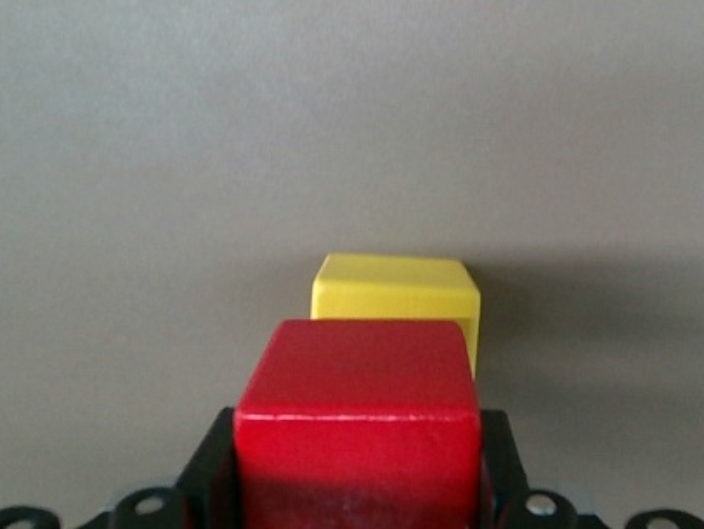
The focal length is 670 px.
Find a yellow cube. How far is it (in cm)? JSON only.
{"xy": [397, 287], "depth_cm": 19.3}
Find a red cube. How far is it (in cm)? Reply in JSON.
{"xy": [354, 462], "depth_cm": 13.4}
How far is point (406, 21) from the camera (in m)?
0.232
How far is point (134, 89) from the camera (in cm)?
23.3
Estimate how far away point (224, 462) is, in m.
0.133
